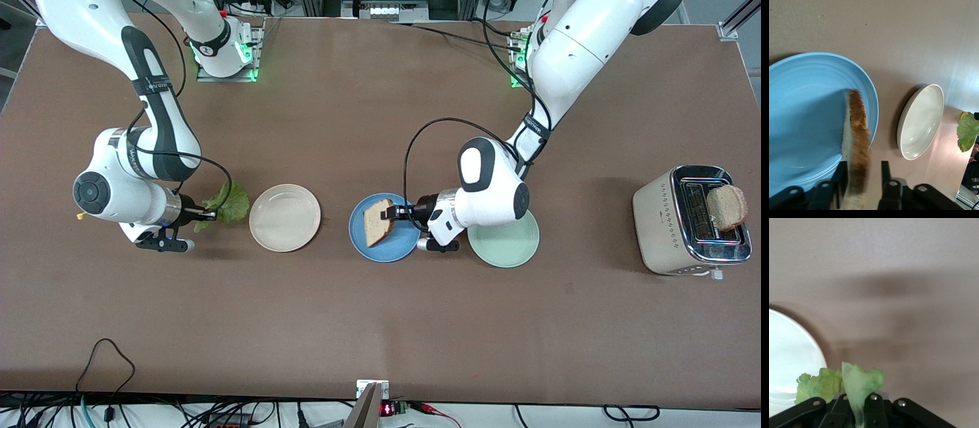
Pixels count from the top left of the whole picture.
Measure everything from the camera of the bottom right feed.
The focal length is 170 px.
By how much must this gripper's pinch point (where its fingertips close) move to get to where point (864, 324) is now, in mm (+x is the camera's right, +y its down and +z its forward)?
(-5, -58, 72)

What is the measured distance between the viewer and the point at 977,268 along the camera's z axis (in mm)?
198

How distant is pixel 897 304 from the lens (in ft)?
0.728

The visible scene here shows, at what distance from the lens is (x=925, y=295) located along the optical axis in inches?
8.45

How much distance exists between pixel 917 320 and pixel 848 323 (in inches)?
3.74

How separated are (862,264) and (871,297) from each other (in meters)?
0.042

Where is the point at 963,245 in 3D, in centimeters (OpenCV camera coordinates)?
(10.4, -9.0, 19.2)

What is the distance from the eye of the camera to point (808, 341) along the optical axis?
0.789ft

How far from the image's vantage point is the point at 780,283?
0.228 meters

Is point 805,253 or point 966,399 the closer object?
point 805,253

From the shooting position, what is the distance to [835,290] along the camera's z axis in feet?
0.735

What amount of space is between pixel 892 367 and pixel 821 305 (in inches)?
5.33

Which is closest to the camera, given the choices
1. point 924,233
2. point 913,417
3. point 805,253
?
point 913,417

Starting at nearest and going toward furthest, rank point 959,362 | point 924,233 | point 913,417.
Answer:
point 913,417 < point 924,233 < point 959,362

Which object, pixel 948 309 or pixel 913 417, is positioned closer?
pixel 913 417

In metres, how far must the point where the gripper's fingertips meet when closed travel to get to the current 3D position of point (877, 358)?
0.087

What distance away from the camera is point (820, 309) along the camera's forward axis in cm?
23.4

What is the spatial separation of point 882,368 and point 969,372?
0.412ft

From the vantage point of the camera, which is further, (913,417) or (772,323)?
(772,323)

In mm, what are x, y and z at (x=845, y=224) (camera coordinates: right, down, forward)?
(-34, -115, 198)

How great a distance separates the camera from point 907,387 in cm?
25.9

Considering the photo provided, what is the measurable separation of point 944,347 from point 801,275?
215mm

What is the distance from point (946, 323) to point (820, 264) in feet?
0.591

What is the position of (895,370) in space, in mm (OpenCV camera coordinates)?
(32, 72, 252)

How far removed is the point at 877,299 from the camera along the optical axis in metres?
0.222

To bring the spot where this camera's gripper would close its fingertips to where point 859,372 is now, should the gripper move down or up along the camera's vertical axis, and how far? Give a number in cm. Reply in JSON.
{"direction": "up", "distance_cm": 2.2}

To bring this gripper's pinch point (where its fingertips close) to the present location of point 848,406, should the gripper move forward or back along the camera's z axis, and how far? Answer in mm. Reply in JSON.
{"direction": "back", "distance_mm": 55}
